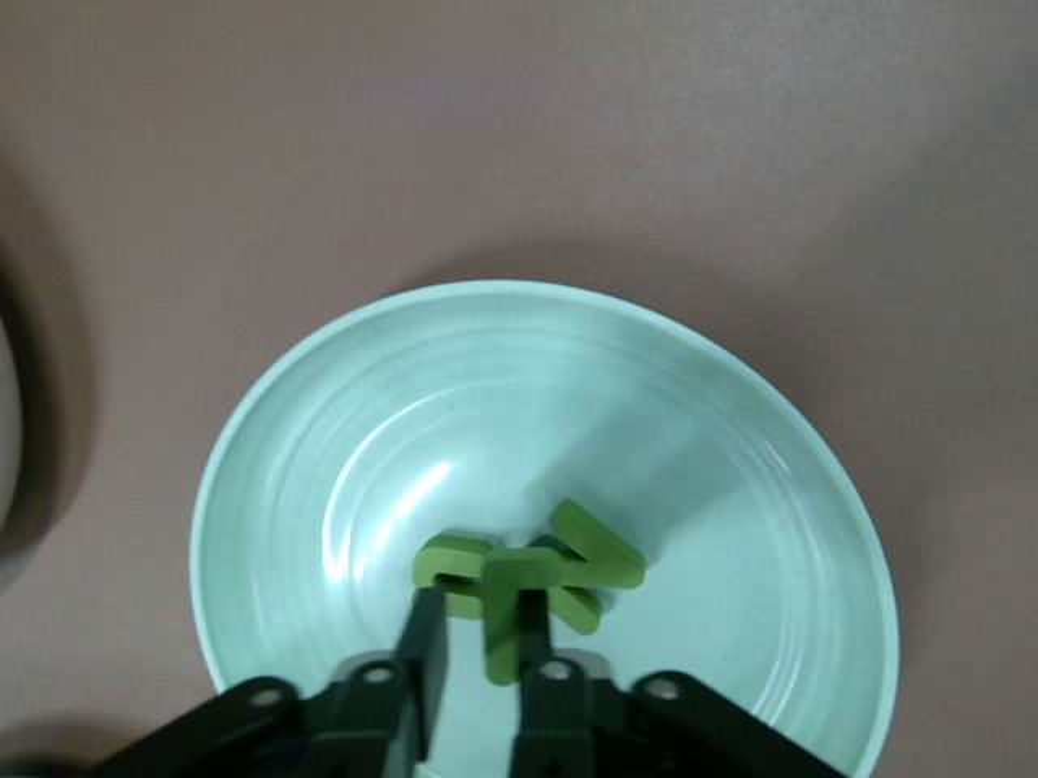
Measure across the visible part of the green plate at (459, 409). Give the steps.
Physical size ~ 18.7 cm
Edges: (210, 462), (882, 554)
Size in pixels = sqrt((882 - 210)**2 + (554 - 462)**2) = 678 px
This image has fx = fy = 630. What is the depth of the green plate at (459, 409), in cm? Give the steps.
Depth = focal length * physical size / size in pixels = 630 * 18.7 / 678 = 17.4 cm
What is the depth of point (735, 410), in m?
0.170
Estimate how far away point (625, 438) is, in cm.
18.3
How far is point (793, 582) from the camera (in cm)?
17.9
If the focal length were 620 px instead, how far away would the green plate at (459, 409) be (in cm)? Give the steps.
Depth = focal length * physical size / size in pixels = 620 * 18.7 / 678 = 17.1 cm
